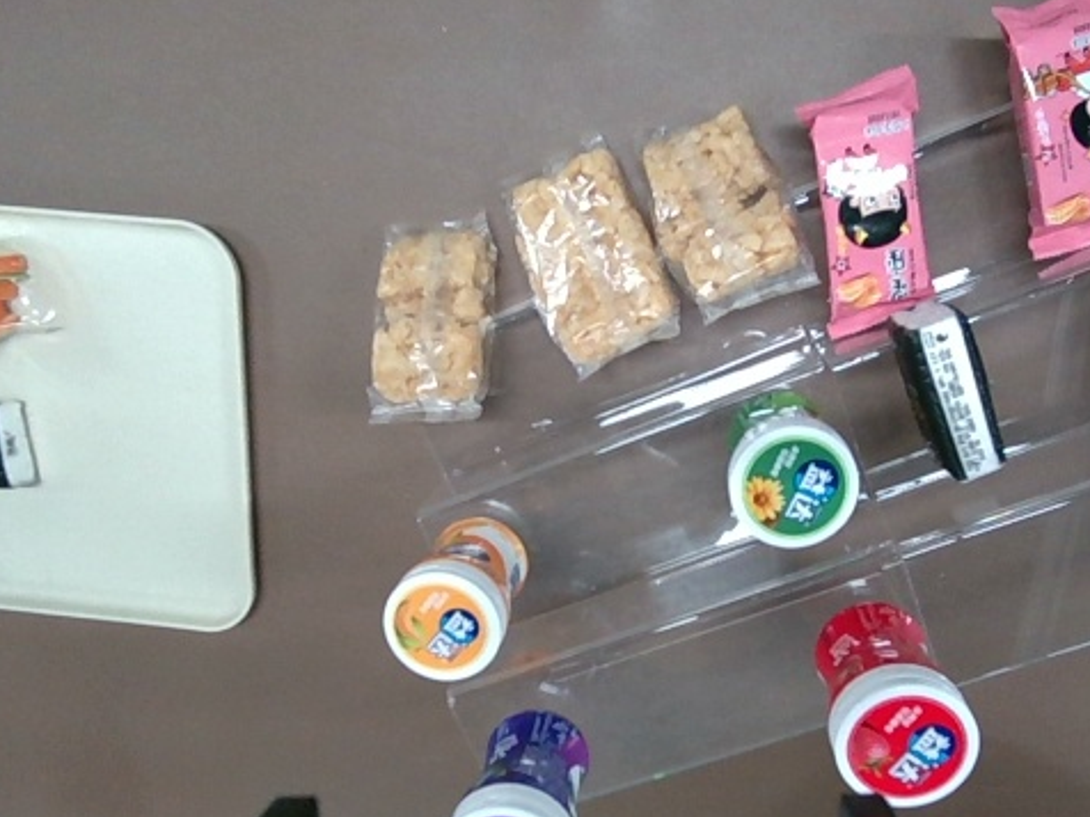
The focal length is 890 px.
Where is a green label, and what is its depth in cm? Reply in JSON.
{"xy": [795, 488], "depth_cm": 37.4}
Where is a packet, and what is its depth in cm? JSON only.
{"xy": [1070, 51], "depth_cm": 41.0}
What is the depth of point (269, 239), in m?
0.527
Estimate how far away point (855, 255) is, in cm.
44.7
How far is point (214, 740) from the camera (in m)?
0.630
